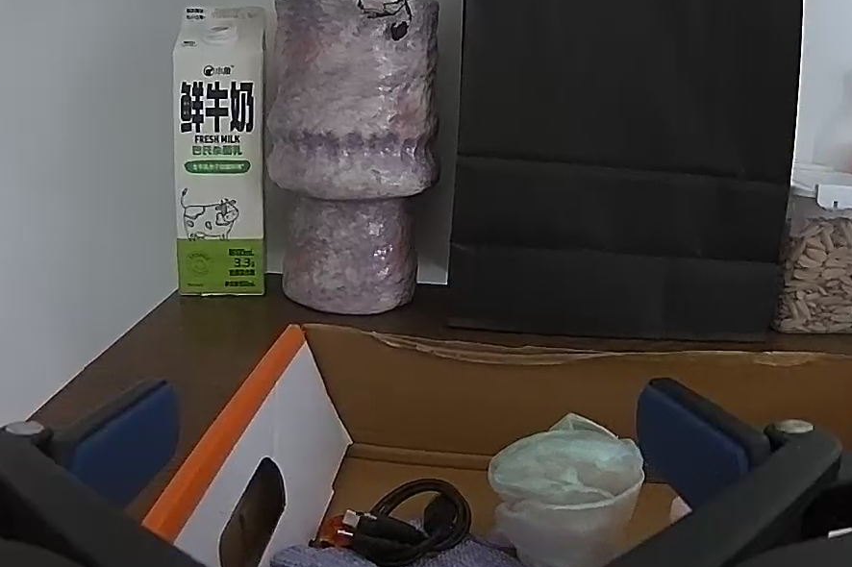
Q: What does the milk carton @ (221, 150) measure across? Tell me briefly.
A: 71 mm or so.
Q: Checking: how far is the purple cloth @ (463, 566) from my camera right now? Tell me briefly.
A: Maybe 256 mm.
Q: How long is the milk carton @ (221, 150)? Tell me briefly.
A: Approximately 234 mm.
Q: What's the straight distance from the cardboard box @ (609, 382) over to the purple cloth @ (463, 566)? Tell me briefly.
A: It's about 117 mm.
